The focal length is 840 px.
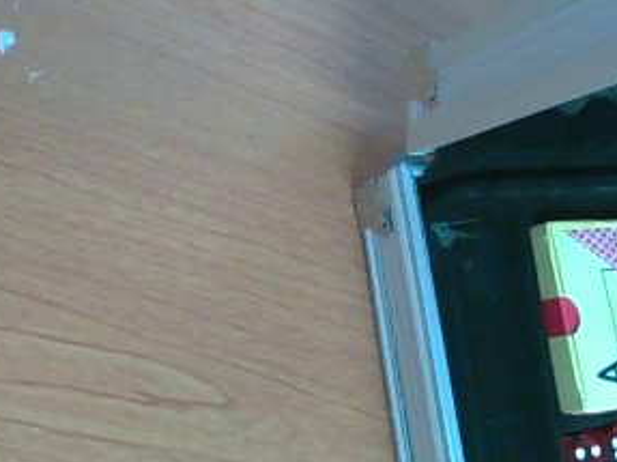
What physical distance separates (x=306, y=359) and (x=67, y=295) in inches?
3.21

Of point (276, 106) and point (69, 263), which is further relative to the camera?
point (276, 106)

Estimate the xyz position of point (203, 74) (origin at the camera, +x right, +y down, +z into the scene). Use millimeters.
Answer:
(-36, -54, 284)

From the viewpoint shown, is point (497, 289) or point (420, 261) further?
point (497, 289)

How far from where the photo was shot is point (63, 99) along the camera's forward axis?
0.26 metres

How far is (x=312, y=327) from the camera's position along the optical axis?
0.933 ft

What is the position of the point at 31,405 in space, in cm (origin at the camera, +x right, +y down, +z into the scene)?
(-8.0, 5.0, 23.8)

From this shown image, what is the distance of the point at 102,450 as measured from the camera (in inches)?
9.65

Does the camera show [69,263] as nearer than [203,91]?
Yes

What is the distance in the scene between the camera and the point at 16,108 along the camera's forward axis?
252 mm

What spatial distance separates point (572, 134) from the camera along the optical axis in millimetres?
295

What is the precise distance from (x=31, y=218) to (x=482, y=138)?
145 millimetres

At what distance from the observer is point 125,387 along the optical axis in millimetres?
252

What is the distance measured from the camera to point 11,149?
249mm

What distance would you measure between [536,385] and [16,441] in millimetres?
172

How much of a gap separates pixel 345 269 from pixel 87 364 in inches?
3.74

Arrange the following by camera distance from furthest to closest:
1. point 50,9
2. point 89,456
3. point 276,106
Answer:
point 276,106 > point 50,9 > point 89,456

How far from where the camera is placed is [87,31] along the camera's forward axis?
268 millimetres

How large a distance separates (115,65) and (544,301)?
0.547 feet

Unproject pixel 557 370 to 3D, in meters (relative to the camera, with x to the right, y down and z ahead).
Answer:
(0.083, 0.047, 0.298)

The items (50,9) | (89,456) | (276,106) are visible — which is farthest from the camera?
(276,106)

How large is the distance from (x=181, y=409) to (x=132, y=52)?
117mm

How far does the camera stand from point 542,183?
29.0 centimetres
